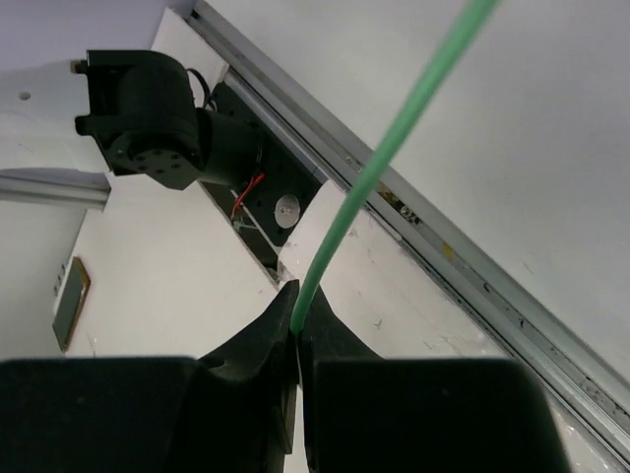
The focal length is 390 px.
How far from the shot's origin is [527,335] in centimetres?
21.4

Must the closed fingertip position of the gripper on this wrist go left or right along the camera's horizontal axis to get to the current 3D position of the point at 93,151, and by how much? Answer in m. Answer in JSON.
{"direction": "left", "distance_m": 0.150}

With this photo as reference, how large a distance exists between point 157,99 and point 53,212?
1.652 feet

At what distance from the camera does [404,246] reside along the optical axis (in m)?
0.268

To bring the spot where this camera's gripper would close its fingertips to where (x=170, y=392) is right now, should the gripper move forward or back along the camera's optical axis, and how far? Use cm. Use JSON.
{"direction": "back", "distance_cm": 11.8}

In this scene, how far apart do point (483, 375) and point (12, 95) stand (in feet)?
1.037

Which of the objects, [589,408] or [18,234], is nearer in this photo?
[589,408]

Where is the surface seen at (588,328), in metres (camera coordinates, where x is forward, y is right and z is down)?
(0.195, 0.138, 0.045)

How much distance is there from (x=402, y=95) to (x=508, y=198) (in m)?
0.106

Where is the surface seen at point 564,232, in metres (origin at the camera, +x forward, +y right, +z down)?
(0.205, 0.132, -0.004)

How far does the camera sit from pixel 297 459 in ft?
0.227

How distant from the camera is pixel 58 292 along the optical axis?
2.485 feet

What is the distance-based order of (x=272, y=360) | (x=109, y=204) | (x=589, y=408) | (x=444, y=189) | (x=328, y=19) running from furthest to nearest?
(x=109, y=204) > (x=328, y=19) > (x=444, y=189) > (x=589, y=408) > (x=272, y=360)

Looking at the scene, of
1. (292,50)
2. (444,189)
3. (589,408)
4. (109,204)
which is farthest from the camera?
(109,204)

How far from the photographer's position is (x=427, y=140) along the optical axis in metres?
0.259

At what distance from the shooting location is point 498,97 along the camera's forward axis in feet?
0.753

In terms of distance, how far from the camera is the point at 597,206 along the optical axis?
0.195 metres

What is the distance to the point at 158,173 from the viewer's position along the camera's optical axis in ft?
0.984

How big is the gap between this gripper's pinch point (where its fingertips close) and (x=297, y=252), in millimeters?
181

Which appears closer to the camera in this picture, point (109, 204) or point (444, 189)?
point (444, 189)

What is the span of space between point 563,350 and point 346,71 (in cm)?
24.4

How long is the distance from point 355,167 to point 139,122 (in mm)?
155

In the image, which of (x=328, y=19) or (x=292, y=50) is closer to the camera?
(x=328, y=19)

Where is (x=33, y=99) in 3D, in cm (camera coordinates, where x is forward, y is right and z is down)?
(24.9, -18.3, -9.1)

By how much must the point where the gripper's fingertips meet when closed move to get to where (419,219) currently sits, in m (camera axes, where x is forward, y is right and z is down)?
(0.113, 0.074, -0.033)

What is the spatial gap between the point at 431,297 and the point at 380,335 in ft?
0.159

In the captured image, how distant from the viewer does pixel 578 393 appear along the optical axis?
19.7 centimetres
